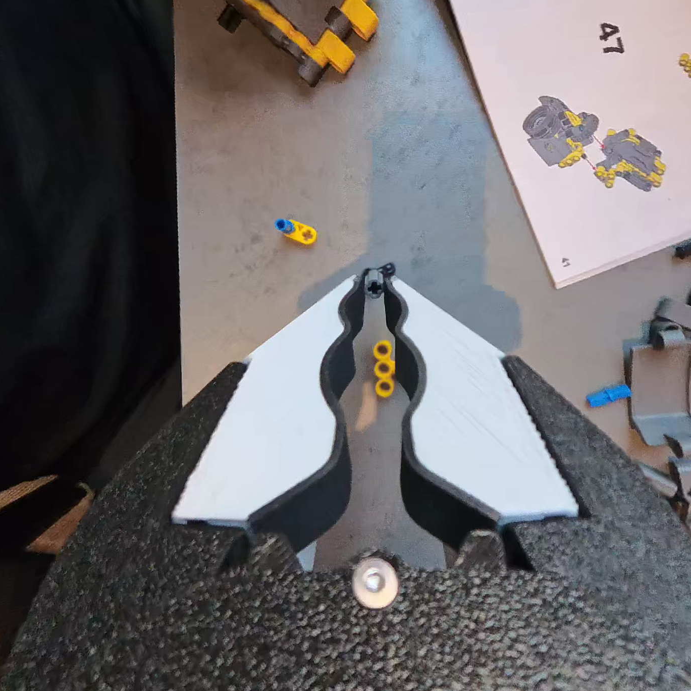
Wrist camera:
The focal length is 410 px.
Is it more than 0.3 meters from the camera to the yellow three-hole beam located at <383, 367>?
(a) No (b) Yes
a
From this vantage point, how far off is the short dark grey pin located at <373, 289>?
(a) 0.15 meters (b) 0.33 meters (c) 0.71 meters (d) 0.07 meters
a
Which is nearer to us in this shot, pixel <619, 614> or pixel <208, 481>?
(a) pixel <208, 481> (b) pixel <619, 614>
b
